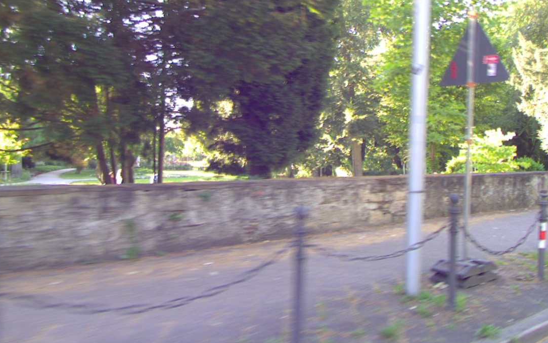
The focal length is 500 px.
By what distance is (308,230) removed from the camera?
321 inches

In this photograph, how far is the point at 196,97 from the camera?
943cm

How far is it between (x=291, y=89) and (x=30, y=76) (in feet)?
17.2

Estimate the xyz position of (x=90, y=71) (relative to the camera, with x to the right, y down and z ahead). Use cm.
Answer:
(-263, -139, 698)

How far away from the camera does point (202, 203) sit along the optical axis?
22.3ft

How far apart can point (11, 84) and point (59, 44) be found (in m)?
3.69

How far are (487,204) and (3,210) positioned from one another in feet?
34.5

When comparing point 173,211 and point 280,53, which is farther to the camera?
point 280,53

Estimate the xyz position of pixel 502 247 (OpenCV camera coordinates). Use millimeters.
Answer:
(3407, 1092, 7838)

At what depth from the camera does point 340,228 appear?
860 centimetres

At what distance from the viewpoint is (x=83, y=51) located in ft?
22.2

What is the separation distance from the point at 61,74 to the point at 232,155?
689 cm

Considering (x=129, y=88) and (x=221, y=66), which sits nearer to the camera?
(x=221, y=66)

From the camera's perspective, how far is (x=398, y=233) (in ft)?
27.5

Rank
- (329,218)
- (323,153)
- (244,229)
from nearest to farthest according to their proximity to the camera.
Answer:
(244,229) < (329,218) < (323,153)

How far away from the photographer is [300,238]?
767 centimetres

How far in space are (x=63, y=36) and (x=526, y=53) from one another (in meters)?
21.7

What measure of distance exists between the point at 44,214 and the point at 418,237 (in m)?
5.60

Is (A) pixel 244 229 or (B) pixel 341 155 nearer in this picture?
(A) pixel 244 229

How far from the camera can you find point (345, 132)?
34.6m

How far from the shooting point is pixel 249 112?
39.2ft

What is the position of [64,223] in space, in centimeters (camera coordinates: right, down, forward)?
(-238, 57, 554)

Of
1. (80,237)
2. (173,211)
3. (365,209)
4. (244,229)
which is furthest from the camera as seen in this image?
(365,209)
